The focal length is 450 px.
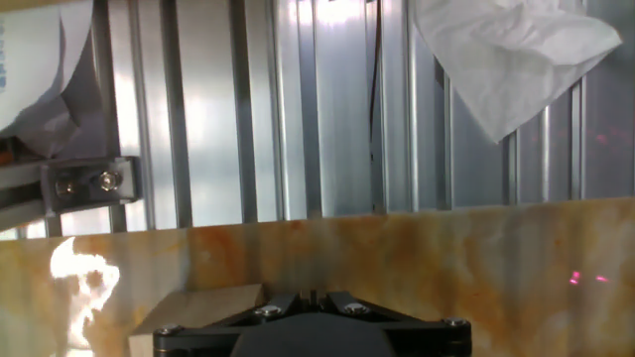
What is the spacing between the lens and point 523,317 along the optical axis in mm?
281

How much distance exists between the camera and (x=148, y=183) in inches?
10.74

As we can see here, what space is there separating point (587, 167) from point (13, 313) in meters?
0.366

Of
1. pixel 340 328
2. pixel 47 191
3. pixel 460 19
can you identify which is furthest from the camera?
pixel 460 19

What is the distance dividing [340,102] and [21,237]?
212 millimetres

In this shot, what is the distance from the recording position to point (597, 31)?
0.254 m

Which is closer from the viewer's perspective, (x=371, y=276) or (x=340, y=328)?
(x=340, y=328)

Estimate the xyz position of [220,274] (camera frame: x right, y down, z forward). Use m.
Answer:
(-0.062, 0.061, 0.277)

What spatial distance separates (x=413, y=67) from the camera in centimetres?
26.8

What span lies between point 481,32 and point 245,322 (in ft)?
0.709

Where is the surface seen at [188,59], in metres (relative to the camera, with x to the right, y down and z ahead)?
(-0.078, -0.068, 0.267)

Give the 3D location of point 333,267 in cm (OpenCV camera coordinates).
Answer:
(0.8, 5.7, 27.7)

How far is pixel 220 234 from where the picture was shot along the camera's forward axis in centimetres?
27.5

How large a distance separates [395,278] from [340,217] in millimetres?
51

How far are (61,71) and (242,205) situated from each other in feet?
0.417

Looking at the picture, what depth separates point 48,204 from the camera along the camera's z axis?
0.237 m

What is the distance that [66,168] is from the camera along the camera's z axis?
0.808ft

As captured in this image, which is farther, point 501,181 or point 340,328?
point 501,181

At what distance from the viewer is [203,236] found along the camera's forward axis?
27.5cm

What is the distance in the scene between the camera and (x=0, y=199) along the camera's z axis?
0.681 feet

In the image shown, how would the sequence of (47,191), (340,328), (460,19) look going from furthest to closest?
(460,19), (47,191), (340,328)

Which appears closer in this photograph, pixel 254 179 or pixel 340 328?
pixel 340 328

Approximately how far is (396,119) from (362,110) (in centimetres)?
2.1
